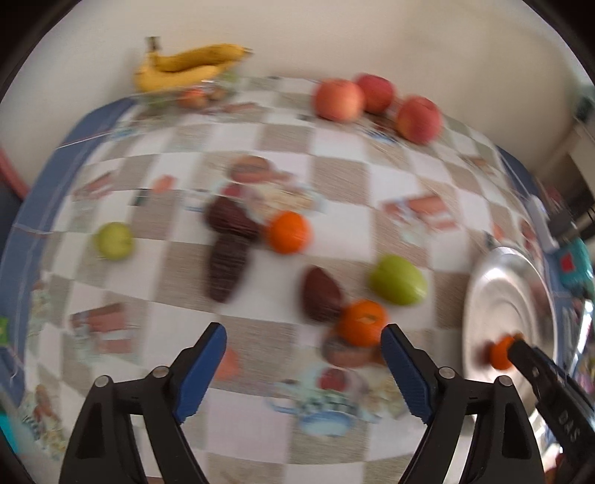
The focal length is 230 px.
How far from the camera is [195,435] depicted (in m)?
0.13

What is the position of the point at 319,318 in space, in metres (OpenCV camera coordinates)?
(0.013, 0.040, 0.158)

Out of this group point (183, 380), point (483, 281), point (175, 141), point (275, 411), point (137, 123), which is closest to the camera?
point (183, 380)

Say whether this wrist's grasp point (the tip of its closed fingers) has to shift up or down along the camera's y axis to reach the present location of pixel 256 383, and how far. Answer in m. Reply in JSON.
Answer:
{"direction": "down", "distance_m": 0.055}

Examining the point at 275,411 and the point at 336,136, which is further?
the point at 336,136

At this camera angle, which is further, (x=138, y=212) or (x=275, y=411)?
(x=138, y=212)

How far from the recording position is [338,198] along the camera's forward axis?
8.58 inches

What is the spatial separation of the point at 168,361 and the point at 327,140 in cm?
28.3

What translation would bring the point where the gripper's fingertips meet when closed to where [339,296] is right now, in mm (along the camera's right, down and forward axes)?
(27, -10, 28)

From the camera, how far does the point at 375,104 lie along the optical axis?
27.4cm

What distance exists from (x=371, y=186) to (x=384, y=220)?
0.04m

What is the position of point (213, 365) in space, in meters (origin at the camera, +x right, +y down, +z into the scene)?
(-0.039, 0.046, 0.090)

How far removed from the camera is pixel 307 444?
134 millimetres

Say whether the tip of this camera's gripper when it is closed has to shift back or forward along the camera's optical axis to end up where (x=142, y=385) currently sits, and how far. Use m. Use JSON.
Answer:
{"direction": "back", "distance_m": 0.073}

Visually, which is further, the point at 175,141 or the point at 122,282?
the point at 175,141

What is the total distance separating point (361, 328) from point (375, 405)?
72 millimetres

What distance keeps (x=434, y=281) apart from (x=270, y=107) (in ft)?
1.04

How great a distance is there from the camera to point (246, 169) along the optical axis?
0.22 metres

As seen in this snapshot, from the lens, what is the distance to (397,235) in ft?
0.69

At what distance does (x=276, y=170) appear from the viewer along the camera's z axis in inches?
8.84

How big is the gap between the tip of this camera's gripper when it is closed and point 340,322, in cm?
4.3

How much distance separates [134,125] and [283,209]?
0.33 meters

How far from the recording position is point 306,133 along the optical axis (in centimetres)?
25.0

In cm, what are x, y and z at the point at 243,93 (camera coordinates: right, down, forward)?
(-9.7, -28.3, 29.8)

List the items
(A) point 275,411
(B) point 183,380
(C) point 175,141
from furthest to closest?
(C) point 175,141
(A) point 275,411
(B) point 183,380

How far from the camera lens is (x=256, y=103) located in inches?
11.18

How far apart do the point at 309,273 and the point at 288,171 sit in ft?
0.39
